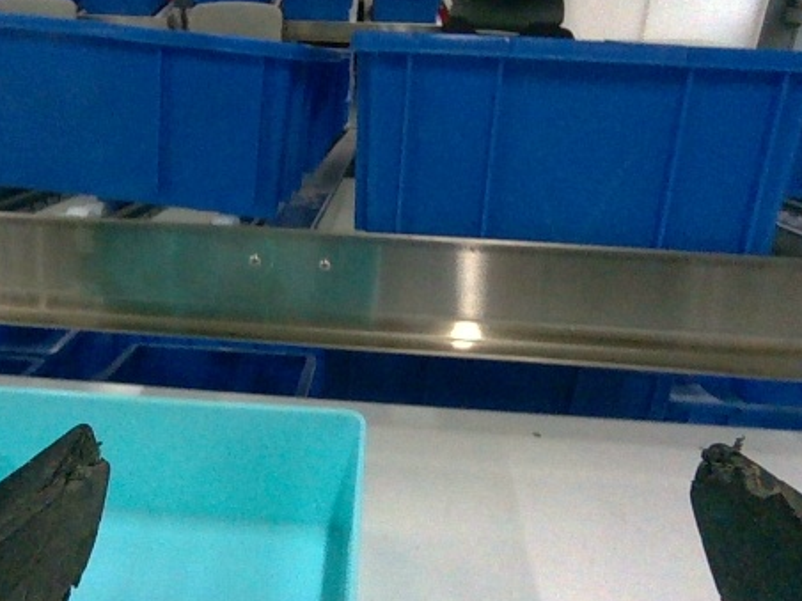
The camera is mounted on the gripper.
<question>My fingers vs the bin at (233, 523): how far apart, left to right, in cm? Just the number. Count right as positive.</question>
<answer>-8.4</answer>
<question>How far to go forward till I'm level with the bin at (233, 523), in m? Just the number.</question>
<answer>0.274</answer>
